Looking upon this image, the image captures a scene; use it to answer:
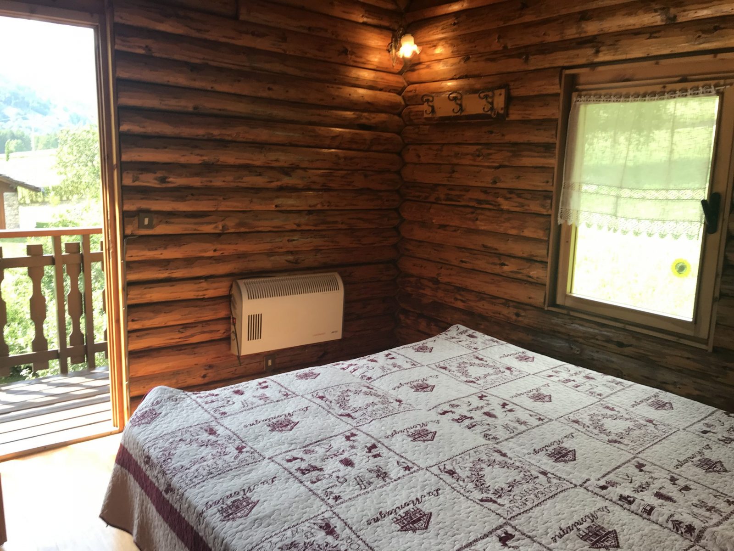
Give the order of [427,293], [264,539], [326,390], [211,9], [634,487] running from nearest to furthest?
1. [264,539]
2. [634,487]
3. [326,390]
4. [211,9]
5. [427,293]

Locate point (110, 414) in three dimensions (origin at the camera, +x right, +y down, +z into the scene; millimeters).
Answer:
(-1620, 878, 3600)

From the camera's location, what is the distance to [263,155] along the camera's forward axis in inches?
139

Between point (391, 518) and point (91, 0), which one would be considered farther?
point (91, 0)

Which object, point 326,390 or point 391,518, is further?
point 326,390

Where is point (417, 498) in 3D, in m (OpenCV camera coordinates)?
(0.15, 0.67, 1.71)

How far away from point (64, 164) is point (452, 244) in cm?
249

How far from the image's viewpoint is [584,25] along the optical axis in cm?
296

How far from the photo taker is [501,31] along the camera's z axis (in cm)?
340

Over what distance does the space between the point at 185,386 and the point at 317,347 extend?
0.94 m

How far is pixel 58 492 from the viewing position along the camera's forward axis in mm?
2729

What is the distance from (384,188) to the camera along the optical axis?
4172 mm

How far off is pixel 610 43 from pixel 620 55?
88 millimetres

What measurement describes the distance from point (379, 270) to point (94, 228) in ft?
6.82

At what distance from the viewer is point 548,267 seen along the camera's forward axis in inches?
129

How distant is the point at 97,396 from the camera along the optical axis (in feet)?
12.8

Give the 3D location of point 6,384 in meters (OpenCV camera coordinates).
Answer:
(-2.53, 0.77, 4.00)

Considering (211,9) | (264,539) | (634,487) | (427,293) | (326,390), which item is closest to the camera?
(264,539)

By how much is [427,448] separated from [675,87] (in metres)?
2.03

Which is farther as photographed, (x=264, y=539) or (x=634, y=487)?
(x=634, y=487)

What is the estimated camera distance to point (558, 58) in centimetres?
311

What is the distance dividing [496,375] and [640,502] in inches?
42.4

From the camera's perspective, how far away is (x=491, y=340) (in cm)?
329
